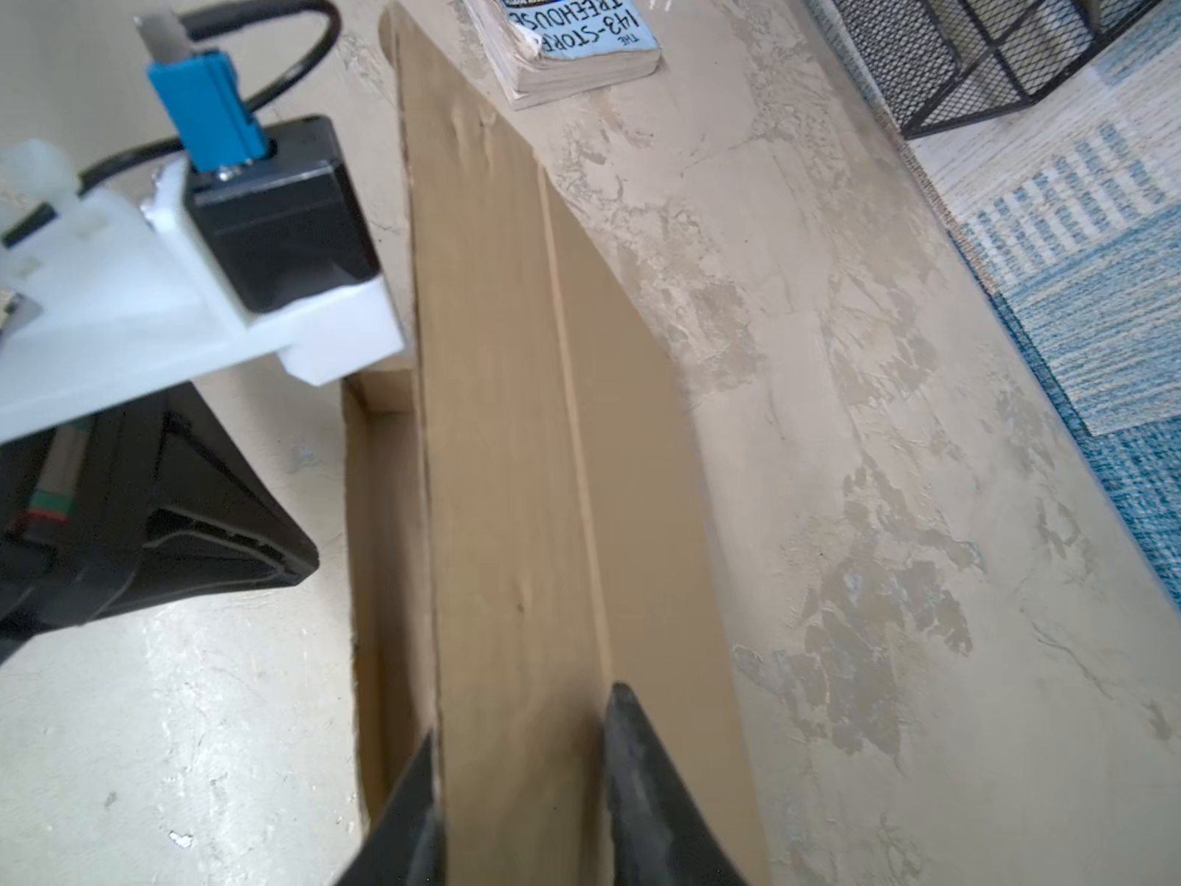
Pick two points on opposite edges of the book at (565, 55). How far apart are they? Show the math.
Actual size ≈ 13.7 cm
Endpoints: (486, 55), (661, 55)
Size in the image = 661 - 486 = 175 px
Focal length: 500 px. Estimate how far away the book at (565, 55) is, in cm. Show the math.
Distance = focal length × actual size / size in the image = 500 × 13.7 / 175 = 39.1 cm
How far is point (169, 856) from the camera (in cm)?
22.0
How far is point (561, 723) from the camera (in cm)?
8.1
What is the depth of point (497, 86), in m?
0.369
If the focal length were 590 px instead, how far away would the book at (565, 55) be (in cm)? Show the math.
Distance = focal length × actual size / size in the image = 590 × 13.7 / 175 = 46.2 cm
